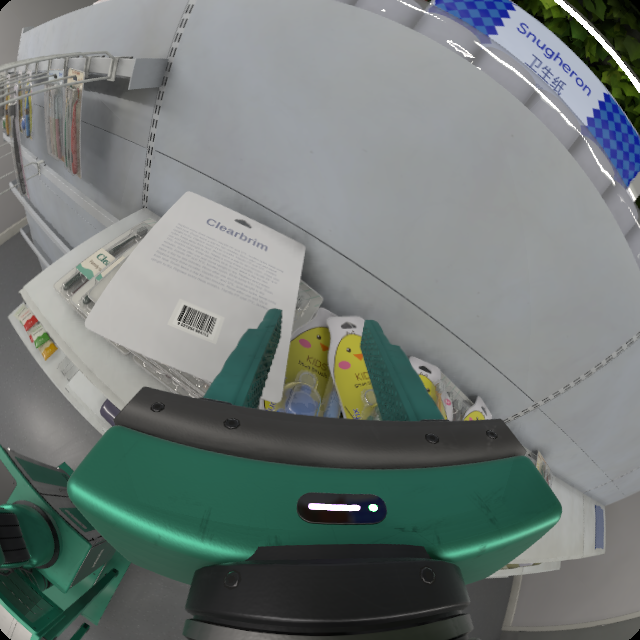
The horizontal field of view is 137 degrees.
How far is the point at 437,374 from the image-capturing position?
0.41 m

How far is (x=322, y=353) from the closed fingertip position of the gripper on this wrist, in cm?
14.7

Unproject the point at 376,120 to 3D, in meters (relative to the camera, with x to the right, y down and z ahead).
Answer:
(0.064, -0.226, 0.241)

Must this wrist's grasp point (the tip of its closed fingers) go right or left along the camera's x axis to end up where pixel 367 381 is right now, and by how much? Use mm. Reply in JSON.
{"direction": "right", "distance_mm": 58}

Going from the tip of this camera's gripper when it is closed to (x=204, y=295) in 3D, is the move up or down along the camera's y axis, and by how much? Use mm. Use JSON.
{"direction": "up", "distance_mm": 31}

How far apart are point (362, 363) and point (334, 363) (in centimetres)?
4.0

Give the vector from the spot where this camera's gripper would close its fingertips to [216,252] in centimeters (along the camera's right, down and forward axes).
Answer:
(-11.9, -8.3, 7.4)

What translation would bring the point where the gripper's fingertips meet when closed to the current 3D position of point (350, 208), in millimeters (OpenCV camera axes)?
(38, -151, 116)

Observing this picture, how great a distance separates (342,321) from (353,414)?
13.9cm

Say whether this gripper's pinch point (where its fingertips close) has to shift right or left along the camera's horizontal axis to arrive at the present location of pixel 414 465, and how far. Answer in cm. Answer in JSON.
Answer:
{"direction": "right", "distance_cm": 2.3}

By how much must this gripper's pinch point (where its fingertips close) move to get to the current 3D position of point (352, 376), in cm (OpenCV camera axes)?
(3.8, 6.3, 11.6)

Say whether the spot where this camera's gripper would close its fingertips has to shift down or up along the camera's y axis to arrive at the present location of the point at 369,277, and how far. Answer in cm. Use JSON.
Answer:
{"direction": "up", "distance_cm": 6.8}

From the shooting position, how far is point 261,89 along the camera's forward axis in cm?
24.8

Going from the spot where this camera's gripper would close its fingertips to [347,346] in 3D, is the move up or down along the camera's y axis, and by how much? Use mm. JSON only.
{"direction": "down", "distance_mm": 28}

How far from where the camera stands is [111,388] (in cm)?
24.6

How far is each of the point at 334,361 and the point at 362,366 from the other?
0.04 m

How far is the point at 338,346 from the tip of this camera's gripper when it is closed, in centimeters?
14.5

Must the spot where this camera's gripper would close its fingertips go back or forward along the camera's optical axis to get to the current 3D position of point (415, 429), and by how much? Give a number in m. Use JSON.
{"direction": "back", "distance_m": 0.134}

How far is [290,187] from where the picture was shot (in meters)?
0.33

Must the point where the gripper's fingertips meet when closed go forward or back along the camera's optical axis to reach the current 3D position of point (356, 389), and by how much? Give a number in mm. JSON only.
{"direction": "forward", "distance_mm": 106}
